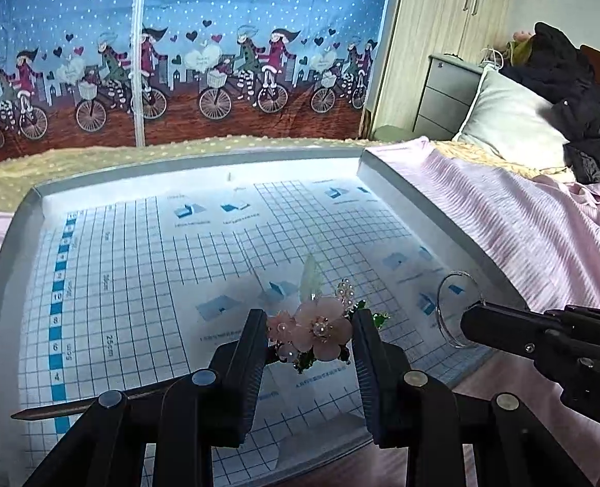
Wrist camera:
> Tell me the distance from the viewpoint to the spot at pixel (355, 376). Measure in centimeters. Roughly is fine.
17
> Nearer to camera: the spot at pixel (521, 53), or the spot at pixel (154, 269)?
spot at pixel (154, 269)
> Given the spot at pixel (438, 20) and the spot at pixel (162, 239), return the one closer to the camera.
spot at pixel (162, 239)
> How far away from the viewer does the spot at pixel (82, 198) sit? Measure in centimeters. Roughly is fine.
23
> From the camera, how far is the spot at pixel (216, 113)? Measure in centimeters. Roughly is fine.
83
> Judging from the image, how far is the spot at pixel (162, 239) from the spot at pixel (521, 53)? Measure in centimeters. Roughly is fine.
139
